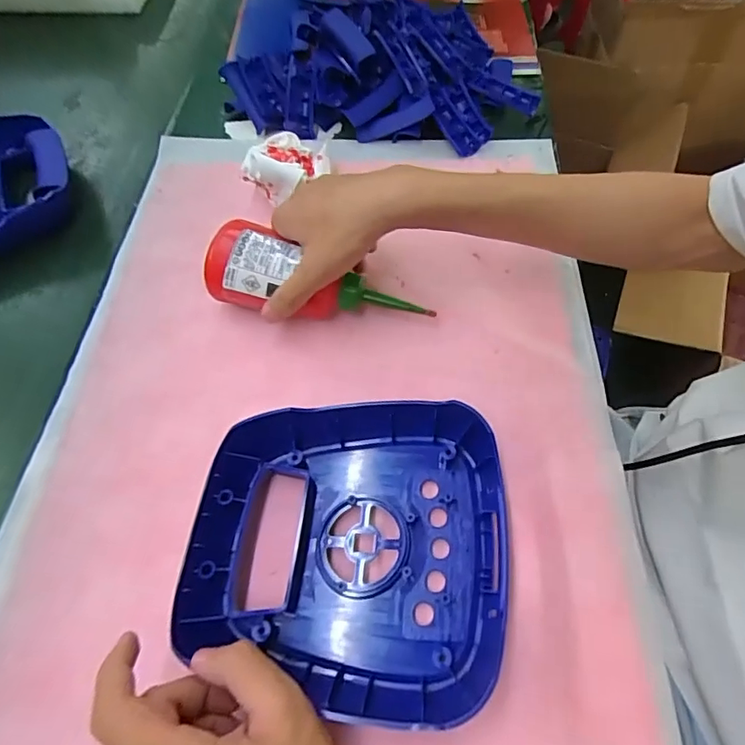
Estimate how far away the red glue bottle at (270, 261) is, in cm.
40.0
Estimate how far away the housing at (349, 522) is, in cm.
30.9
